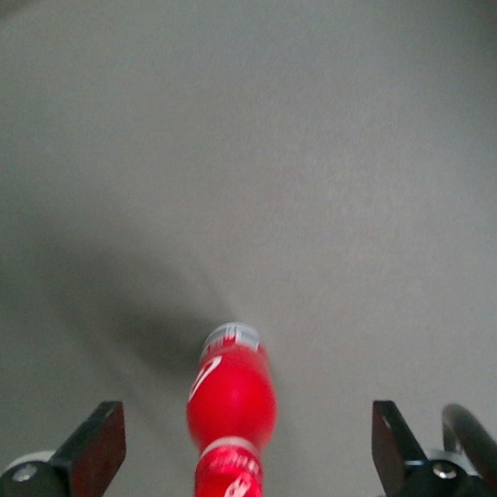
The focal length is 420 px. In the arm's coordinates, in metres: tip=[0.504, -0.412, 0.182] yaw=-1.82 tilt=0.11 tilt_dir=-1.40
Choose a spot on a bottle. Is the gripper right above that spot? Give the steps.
Bottle: at (232, 404)
Going straight down, the gripper lands at: (236, 311)
Gap right in the image ~ -0.004 m
Gap up in the image ~ -0.017 m
Image right, in the arm's axes = (cos(yaw), sin(yaw)) = (cos(-1.82), sin(-1.82)) = (-0.247, -0.969)
Image up, in the arm's axes = (-sin(yaw), cos(yaw)) = (0.969, -0.247)
Move = gap right * image right + gap up * image up = -0.004 * (-0.247, -0.969) + (-0.017) * (0.969, -0.247) = (-0.015, 0.008) m
Target = tip + move = (0.504, -0.412) + (-0.015, 0.008) = (0.489, -0.404) m
Distance to move = sqrt((-0.015)**2 + 0.008**2) = 0.017 m
Lined up (within 0.02 m)? 0.017 < 0.02, so yes
